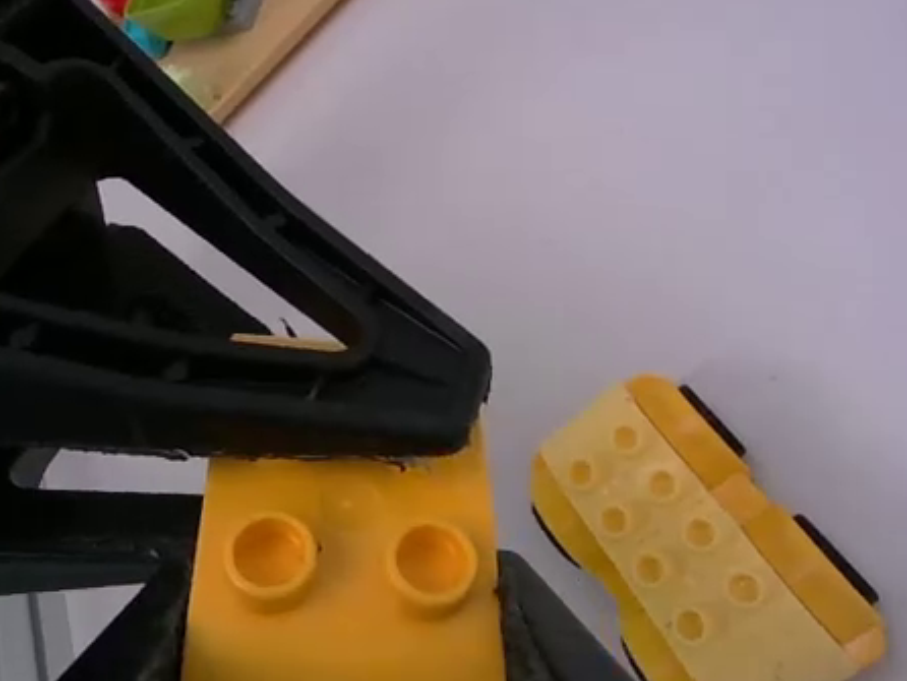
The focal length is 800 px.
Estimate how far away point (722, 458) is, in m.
0.219
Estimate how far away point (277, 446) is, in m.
0.083
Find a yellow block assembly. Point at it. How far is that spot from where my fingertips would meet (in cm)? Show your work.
Where the fingertips would meet: at (343, 602), depth ≈ 9.5 cm
Yellow block assembly: at (710, 553), depth ≈ 19.9 cm
Ahead = object depth − fingertip depth = 19.9 − 9.5 = 10.4 cm
Right of the fingertips ≈ 9.3 cm
Down from the fingertips ≈ 2.6 cm
Total distance = √(ahead² + right² + down²) = √(10.4² + 9.3² + 2.6²) = 14.2 cm
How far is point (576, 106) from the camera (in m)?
0.323
